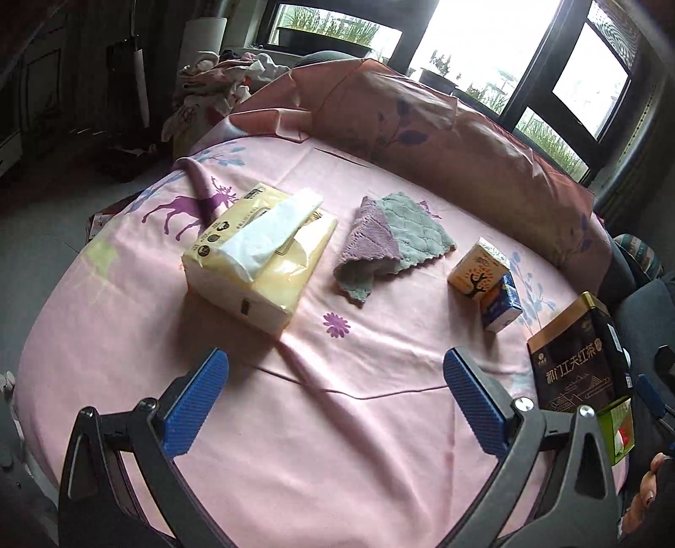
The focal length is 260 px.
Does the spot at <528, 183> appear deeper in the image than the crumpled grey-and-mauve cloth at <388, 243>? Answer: yes
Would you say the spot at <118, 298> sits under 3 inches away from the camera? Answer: no
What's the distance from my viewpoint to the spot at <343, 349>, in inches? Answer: 8 inches
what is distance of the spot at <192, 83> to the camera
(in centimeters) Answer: 37 centimeters
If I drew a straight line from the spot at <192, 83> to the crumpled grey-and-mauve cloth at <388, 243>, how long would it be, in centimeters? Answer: 53 centimeters
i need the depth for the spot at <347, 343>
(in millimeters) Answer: 216 millimeters
